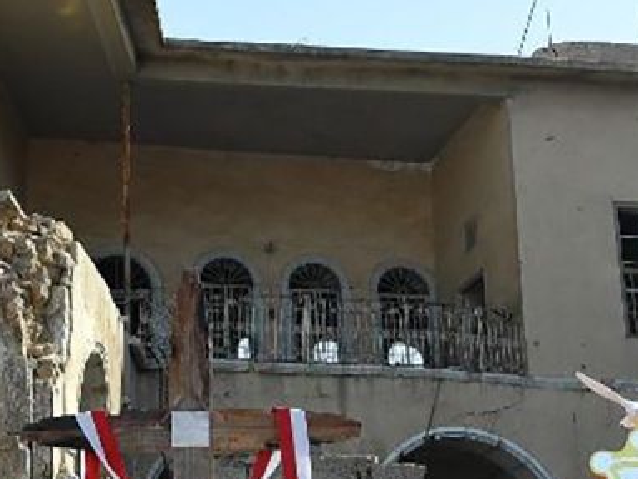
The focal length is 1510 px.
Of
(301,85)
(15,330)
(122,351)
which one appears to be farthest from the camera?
(301,85)

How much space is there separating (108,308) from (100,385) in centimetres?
104

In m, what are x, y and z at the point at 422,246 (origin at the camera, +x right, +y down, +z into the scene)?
(1.50, 0.12, 22.29)

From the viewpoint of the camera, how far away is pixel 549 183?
1961cm

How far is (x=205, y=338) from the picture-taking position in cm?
1108

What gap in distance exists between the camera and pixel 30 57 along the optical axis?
19292 mm

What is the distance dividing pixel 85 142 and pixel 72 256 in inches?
349

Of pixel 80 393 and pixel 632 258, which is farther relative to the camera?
pixel 632 258

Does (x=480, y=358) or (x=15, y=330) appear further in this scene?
(x=480, y=358)

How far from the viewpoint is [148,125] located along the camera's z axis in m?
21.1

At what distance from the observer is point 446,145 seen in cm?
2202

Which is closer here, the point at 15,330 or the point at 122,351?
the point at 15,330

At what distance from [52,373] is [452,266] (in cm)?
1006

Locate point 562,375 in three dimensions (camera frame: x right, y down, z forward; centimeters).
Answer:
(296, 166, 1875)

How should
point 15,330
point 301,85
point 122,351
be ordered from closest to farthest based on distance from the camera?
point 15,330 → point 122,351 → point 301,85

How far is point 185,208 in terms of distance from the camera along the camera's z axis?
70.8 feet

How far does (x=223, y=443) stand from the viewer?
10.5 m

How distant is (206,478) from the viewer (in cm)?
1048

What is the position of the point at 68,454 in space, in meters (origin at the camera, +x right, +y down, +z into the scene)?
(-2.22, 1.91, 13.23)

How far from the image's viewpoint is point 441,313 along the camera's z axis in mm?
19575

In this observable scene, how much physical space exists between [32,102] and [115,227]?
213cm

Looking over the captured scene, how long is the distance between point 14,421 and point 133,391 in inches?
230

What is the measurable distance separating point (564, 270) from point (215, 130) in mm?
5333
